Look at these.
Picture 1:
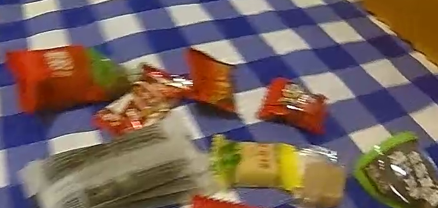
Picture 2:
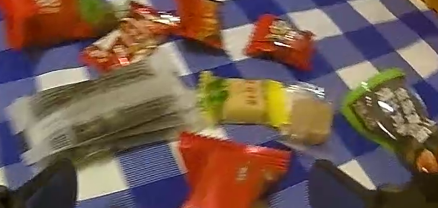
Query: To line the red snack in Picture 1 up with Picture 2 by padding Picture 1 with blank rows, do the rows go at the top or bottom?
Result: Bottom
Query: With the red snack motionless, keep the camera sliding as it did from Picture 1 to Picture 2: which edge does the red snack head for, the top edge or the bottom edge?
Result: The top edge
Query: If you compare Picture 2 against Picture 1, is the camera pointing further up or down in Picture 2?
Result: Down
